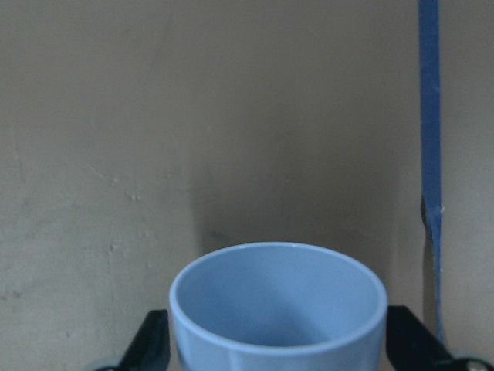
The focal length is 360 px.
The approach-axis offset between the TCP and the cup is 9 millimetres.
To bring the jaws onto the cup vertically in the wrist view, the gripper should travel 1 millimetre up.
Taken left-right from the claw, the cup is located 7 millimetres to the left.
